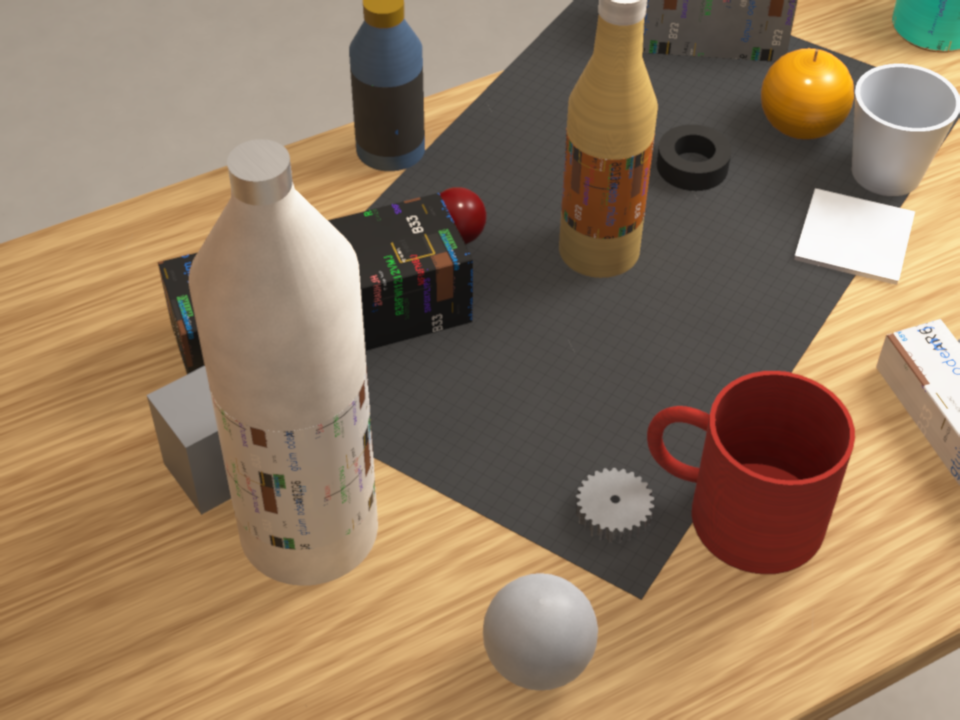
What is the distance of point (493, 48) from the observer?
2.57 metres

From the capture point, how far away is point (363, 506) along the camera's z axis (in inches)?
35.97

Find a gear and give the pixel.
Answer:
(614, 505)

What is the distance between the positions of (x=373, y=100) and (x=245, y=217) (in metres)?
0.41

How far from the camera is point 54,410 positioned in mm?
1027

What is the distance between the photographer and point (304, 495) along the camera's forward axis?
0.87m

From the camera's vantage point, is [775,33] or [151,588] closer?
[151,588]

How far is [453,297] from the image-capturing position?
1053mm

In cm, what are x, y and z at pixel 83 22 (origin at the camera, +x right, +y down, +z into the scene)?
(-68.0, -57.9, 260.8)

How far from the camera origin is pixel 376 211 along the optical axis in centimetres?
106.0

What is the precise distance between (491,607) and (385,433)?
0.604ft

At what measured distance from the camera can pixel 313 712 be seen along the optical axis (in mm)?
883

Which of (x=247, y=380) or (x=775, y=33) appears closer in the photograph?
(x=247, y=380)

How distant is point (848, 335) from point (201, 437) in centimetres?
46.1

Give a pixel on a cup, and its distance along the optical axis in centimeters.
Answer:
[893, 147], 112.3 centimeters

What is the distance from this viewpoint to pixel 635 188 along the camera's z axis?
1051mm

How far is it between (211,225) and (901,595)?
0.56m

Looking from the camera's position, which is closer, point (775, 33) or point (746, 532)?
point (746, 532)

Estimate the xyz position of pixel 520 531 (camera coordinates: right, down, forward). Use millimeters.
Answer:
(26, 109, 965)
